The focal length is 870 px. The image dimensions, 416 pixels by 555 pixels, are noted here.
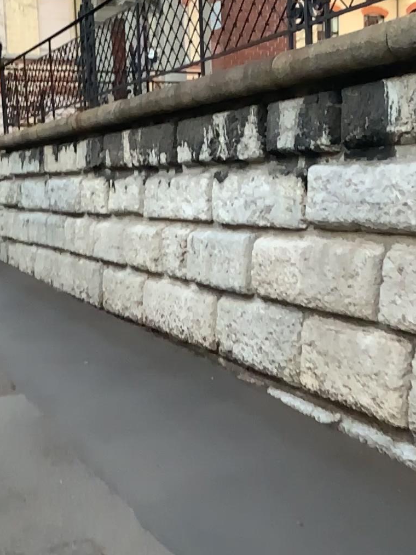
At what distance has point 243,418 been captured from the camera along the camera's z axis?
4.84 m

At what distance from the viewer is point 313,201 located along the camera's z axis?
4829 mm

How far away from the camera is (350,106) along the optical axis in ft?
14.9

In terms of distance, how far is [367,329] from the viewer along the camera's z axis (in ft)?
14.5

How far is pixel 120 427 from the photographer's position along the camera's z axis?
4687 millimetres

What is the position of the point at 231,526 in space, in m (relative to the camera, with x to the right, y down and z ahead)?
(0.09, 0.98, 3.47)

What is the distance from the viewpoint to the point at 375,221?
4.35 m

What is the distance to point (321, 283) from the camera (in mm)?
4789

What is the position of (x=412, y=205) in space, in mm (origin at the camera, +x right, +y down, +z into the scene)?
(962, -339, 4073)

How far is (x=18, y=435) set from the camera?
4572 mm

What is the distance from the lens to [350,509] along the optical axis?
140 inches
